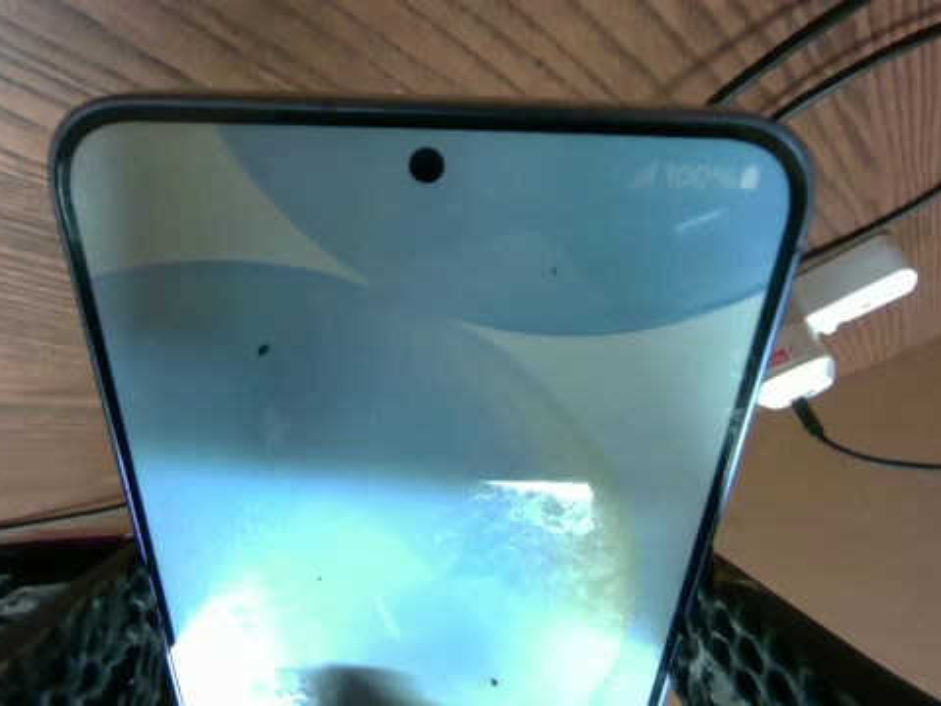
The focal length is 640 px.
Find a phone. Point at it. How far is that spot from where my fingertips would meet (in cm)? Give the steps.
Where the fingertips would meet: pixel (426, 579), depth ≈ 9.5 cm
Phone: pixel (434, 302), depth ≈ 7.0 cm
Ahead = object depth − fingertip depth = 7.0 − 9.5 = -2.5 cm
Right of the fingertips ≈ 0.1 cm
Down from the fingertips ≈ -3.9 cm
Distance = √(ahead² + right² + down²) = √((-2.5)² + 0.1² + (-3.9)²) = 4.6 cm
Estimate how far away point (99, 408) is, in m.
0.27
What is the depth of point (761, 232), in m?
0.07
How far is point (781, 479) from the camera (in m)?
0.72
